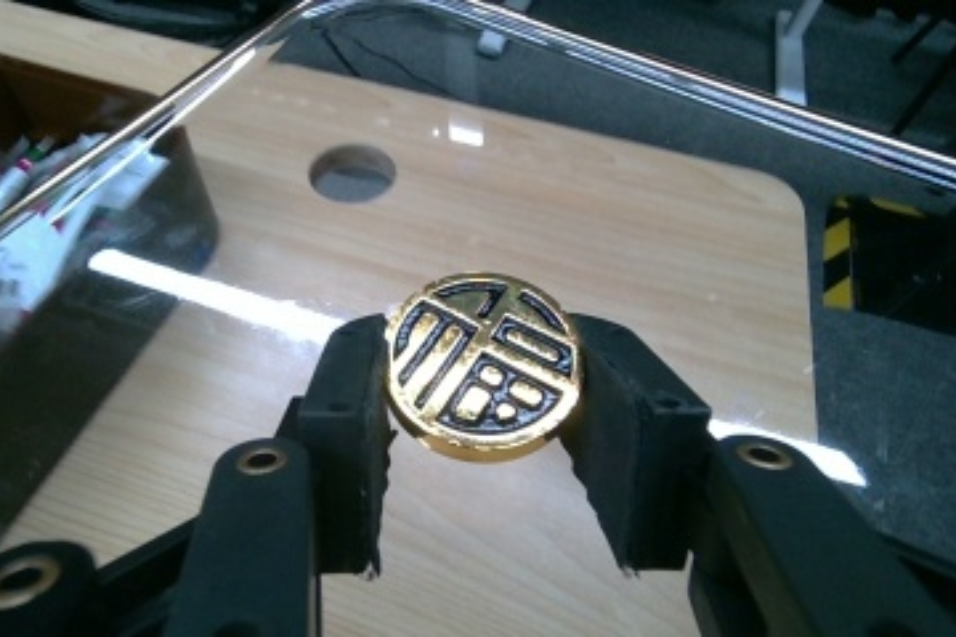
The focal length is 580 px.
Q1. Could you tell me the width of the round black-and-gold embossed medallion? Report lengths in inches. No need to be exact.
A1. I'd put it at 1 in.

